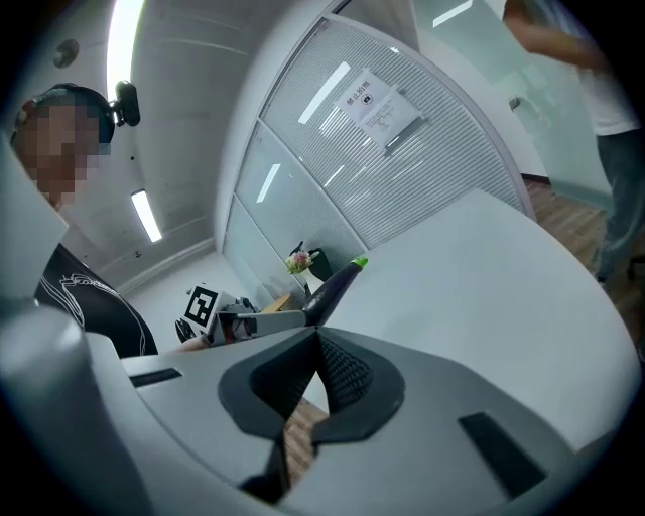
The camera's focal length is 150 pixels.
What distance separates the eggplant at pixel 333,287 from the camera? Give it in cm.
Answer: 23.3 centimetres
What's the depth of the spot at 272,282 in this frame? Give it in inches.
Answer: 97.7 inches
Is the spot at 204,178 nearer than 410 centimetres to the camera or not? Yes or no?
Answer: yes
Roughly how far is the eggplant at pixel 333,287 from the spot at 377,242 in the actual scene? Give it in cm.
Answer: 100.2 centimetres
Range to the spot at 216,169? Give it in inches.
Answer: 79.2 inches
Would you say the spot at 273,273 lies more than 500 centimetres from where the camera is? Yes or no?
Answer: no
